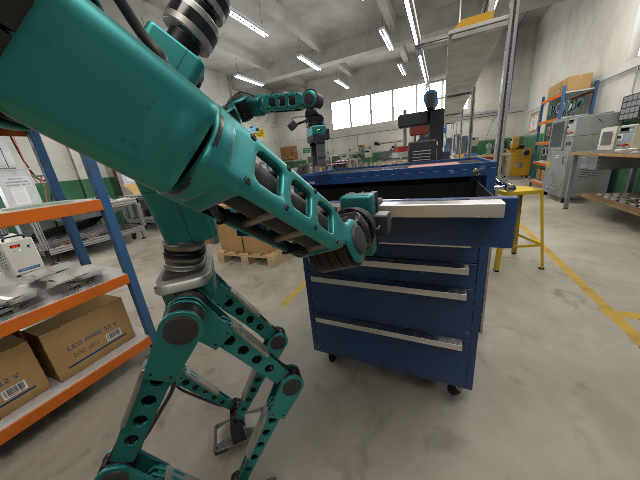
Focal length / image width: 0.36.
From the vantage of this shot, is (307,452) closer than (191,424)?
Yes

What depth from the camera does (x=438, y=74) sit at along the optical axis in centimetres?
845.7

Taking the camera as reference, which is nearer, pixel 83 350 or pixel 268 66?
pixel 83 350

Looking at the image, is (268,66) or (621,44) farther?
(268,66)

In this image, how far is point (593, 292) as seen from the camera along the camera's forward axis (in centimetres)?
168.1

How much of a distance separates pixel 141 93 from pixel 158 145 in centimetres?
2.3

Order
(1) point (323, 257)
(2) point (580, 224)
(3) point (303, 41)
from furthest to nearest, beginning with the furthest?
(3) point (303, 41), (2) point (580, 224), (1) point (323, 257)

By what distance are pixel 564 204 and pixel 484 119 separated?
6123mm

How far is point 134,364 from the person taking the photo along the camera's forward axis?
57.28 inches

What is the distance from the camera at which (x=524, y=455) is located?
2.787 ft

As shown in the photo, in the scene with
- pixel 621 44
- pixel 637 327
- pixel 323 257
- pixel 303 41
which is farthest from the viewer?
pixel 303 41

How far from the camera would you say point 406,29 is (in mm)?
6307

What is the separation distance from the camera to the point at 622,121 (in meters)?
3.475

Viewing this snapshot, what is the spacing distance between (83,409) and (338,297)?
1.343 metres

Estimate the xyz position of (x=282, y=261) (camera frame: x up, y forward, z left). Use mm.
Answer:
(-236, 2737, 411)

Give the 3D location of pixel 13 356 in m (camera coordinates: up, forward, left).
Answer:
(-0.485, 1.039, 1.276)

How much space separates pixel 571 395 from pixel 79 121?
1.624 metres

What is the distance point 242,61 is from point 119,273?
8.016m

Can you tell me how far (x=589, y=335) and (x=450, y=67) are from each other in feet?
5.538

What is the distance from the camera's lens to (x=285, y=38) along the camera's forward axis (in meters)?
6.611

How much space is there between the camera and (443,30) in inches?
239.04

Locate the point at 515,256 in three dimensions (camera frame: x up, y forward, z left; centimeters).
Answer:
(-15.4, 232.5, -182.1)

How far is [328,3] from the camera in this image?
5324 millimetres
